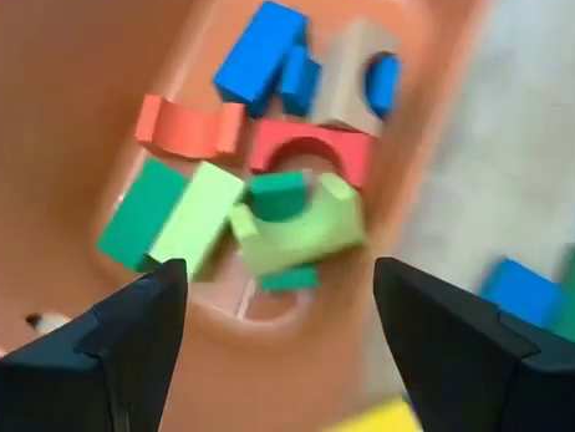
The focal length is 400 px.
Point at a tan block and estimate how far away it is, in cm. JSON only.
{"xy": [340, 108], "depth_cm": 20.6}
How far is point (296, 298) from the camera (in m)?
0.227
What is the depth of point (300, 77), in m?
0.224
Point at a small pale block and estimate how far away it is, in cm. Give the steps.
Location: (188, 237)
Endpoints: (176, 207), (221, 233)
Apparent span = √((221 − 176)² + (233 − 207)²) = 52 px
Physical span ≈ 3.0 cm
Depth = focal length × physical span ÷ apparent span = 400 × 3.0 ÷ 52 = 23.1 cm
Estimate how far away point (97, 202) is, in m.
0.260
